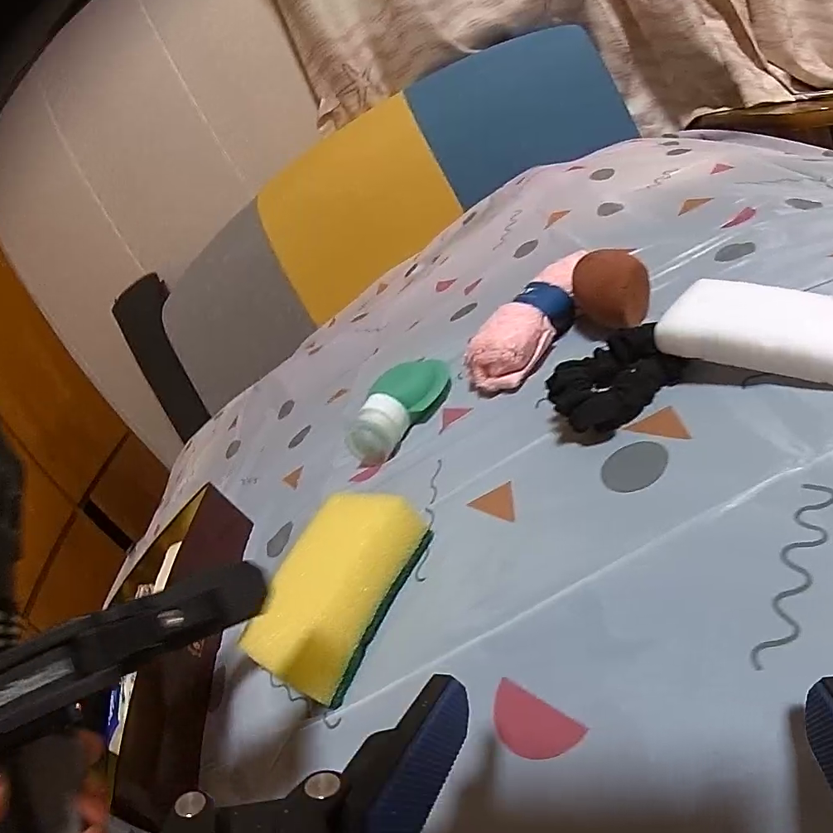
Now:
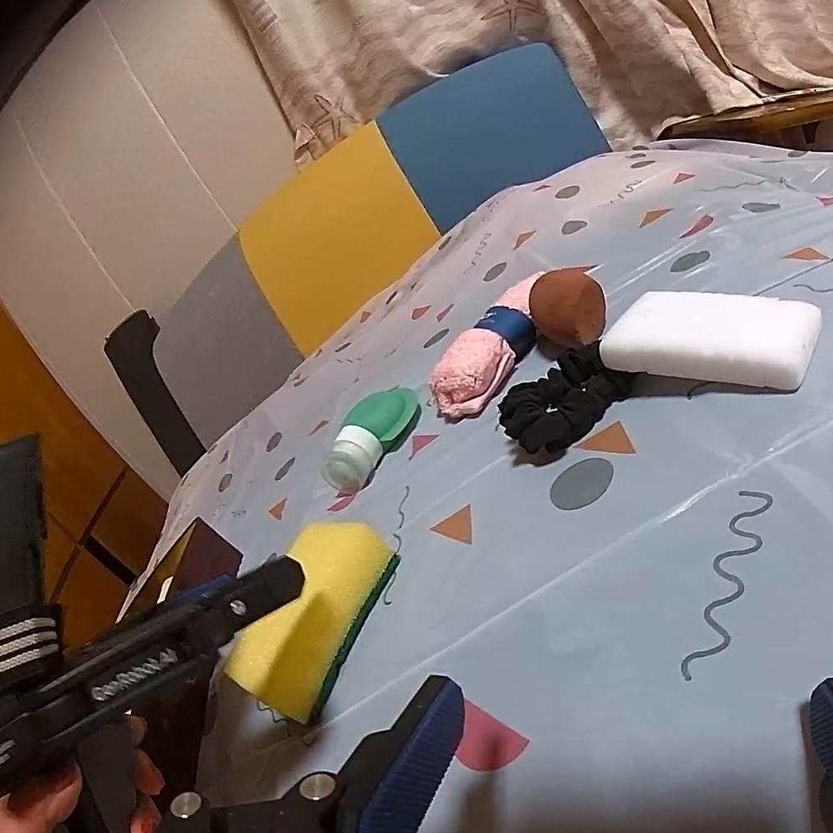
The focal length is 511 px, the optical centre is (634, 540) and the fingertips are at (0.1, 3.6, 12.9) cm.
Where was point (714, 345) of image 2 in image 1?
[773, 337]
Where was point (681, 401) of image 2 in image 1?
[734, 390]
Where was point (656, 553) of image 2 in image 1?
[719, 541]
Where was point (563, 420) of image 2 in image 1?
[616, 400]
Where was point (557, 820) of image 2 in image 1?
[617, 811]
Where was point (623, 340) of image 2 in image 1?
[679, 324]
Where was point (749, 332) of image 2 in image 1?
[807, 327]
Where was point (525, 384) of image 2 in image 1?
[573, 362]
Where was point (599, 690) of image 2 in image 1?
[662, 677]
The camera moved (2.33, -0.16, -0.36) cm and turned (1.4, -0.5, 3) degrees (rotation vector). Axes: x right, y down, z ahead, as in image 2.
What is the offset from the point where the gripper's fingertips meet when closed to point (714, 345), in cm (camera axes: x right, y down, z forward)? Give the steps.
Match in image 1: (773, 337)
Lens distortion: too large to triangulate
Depth ≈ 21.3 cm
Right of the camera ≈ 3.6 cm
Down from the camera ≈ -8.7 cm
From the fingertips = (right, down, depth) - fingertips = (3.6, -8.7, 21.3) - (0.1, 3.6, 12.9) = (3.5, -12.3, 8.4) cm
Is that point where the fingertips would close? no
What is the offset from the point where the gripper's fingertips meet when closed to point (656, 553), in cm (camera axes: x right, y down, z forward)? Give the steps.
Match in image 1: (719, 541)
Lens distortion: small
With the camera's turn undone = (719, 541) rotated by (-1.4, 0.5, -3) degrees = (724, 549)
Disparity in x = 724 - 656 = 68 px
Pixels from centre = 724 - 634 = 90 px
Depth = (focal length · move right - pixels from centre · move ahead) / disparity = (511 · 2.33 - 90 · (-0.36)) / 68 = (1190.63 - (-32.4)) / 68 = 1223.03 / 68 = 18.0 cm
Right of the camera = (x - centre x) · depth / focal length = (656 - 634) · 18.0 / 511 = 0.8 cm
Down from the camera = (y - centre y) · depth / focal length = (553 - 540) · 18.0 / 511 = 0.5 cm
From the fingertips = (right, down, depth) - fingertips = (0.8, 0.5, 18.0) - (0.1, 3.6, 12.9) = (0.7, -3.1, 5.1) cm
Is that point where the fingertips would close? no
